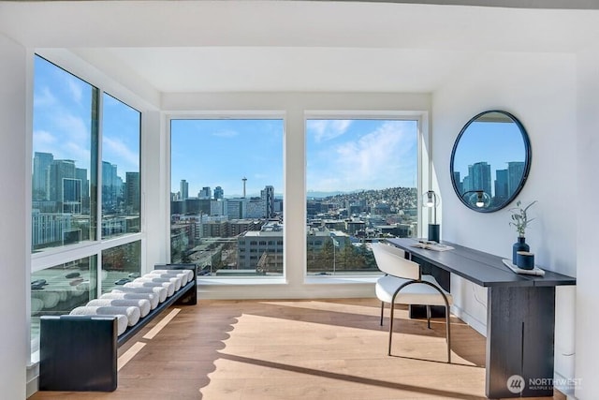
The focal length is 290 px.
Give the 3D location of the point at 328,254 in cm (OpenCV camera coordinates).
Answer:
(35, 67, 356)

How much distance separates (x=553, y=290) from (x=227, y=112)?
3314 millimetres

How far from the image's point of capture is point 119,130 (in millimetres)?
2914

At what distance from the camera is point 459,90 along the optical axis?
285 centimetres

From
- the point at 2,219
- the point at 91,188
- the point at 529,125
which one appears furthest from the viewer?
the point at 91,188

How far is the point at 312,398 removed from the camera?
1.70 metres

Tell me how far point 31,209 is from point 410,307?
121 inches

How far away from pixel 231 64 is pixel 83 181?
1.62 m

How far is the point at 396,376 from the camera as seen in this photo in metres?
1.91

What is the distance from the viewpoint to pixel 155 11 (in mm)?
1313

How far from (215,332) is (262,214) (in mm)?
1452

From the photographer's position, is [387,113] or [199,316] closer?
[199,316]

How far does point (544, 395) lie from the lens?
172 centimetres

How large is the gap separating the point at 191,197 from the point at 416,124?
291 centimetres

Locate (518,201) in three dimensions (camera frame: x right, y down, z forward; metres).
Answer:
(1.58, 0.01, 2.07)

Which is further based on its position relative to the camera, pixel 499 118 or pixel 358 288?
pixel 358 288

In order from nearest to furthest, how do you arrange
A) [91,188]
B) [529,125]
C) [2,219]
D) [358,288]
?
1. [2,219]
2. [529,125]
3. [91,188]
4. [358,288]

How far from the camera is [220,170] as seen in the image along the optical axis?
11.6ft

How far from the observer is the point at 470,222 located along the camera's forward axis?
2635mm

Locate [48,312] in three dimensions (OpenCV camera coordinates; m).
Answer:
(-1.80, 0.80, 2.06)

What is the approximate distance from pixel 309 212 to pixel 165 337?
77.5 inches

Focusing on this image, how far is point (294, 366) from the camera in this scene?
2016mm
